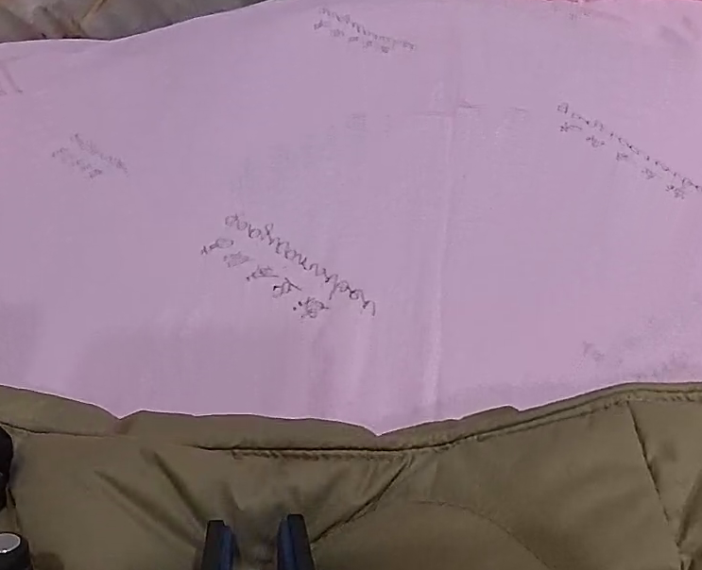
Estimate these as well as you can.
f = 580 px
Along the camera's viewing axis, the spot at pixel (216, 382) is 0.200 metres out.
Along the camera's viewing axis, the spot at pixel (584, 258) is 0.241 metres out.
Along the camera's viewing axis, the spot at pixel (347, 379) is 0.197 metres out.
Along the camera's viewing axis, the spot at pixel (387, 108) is 0.359 metres out.
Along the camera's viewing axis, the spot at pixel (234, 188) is 0.308 metres out.
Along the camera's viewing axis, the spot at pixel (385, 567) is 0.106 metres out.
